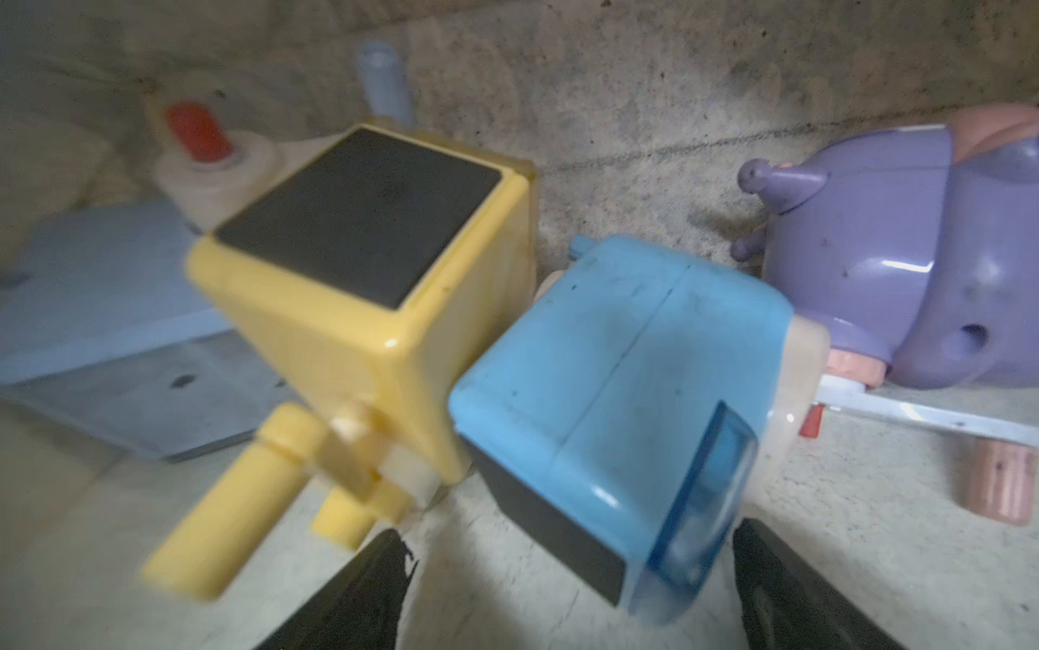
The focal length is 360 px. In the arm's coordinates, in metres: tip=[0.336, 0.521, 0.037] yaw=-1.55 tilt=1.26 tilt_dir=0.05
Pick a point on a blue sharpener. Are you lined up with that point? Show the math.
Blue sharpener: at (612, 394)
Where the gripper would land, going straight down: (546, 540)
Error right in the image: about 0.016 m
Error up in the image: about 0.014 m
Image right, in the arm's axes = (cos(yaw), sin(yaw)) = (cos(-1.55), sin(-1.55)) = (0.021, -1.000)
Image up, in the arm's axes = (-sin(yaw), cos(yaw)) = (1.000, 0.021)
Move = error right * image right + error up * image up = 0.016 * (0.021, -1.000) + 0.014 * (1.000, 0.021) = (0.014, -0.016) m
Target = tip + move = (0.336, 0.521) + (0.014, -0.016) = (0.350, 0.505) m
Length of the move = sqrt(0.014^2 + (-0.016)^2) = 0.021 m
Lined up (within 0.02 m)? 0.021 >= 0.02, so no
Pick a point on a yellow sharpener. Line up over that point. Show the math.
Yellow sharpener: at (366, 264)
Where the gripper would land, going straight down: (546, 540)
Error right in the image: about -0.030 m
Error up in the image: about 0.026 m
Image right, in the arm's axes = (cos(yaw), sin(yaw)) = (cos(-1.55), sin(-1.55)) = (0.021, -1.000)
Image up, in the arm's axes = (-sin(yaw), cos(yaw)) = (1.000, 0.021)
Move = error right * image right + error up * image up = -0.030 * (0.021, -1.000) + 0.026 * (1.000, 0.021) = (0.025, 0.031) m
Target = tip + move = (0.336, 0.521) + (0.025, 0.031) = (0.361, 0.552) m
Length of the move = sqrt(0.025^2 + 0.031^2) = 0.040 m
Already lined up (within 0.02 m)? 0.040 >= 0.02, so no
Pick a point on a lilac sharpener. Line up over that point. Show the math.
Lilac sharpener: at (910, 269)
Where the gripper would land, going straight down: (546, 540)
Error right in the image: about 0.106 m
Error up in the image: about 0.054 m
Image right, in the arm's axes = (cos(yaw), sin(yaw)) = (cos(-1.55), sin(-1.55)) = (0.021, -1.000)
Image up, in the arm's axes = (-sin(yaw), cos(yaw)) = (1.000, 0.021)
Move = error right * image right + error up * image up = 0.106 * (0.021, -1.000) + 0.054 * (1.000, 0.021) = (0.056, -0.105) m
Target = tip + move = (0.336, 0.521) + (0.056, -0.105) = (0.392, 0.416) m
Length of the move = sqrt(0.056^2 + (-0.105)^2) = 0.119 m
Already lined up (within 0.02 m)? 0.119 >= 0.02, so no
